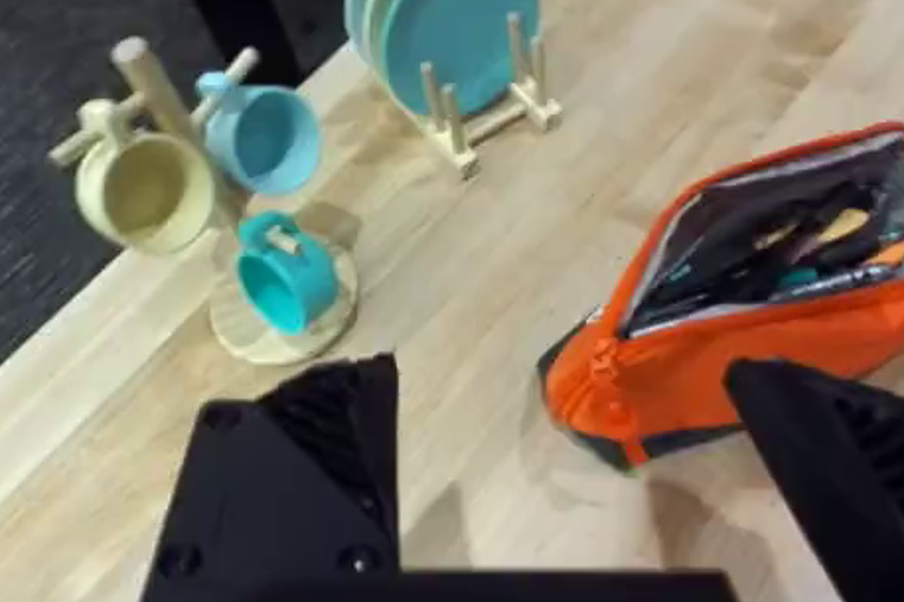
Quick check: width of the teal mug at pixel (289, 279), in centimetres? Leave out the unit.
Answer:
6.6
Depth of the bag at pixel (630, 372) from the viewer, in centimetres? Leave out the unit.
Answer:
32.8
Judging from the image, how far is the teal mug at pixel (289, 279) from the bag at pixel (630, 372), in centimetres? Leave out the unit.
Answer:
18.0
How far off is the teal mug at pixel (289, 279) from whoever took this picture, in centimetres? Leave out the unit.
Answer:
38.4
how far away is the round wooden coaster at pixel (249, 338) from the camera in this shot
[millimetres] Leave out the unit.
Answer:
464
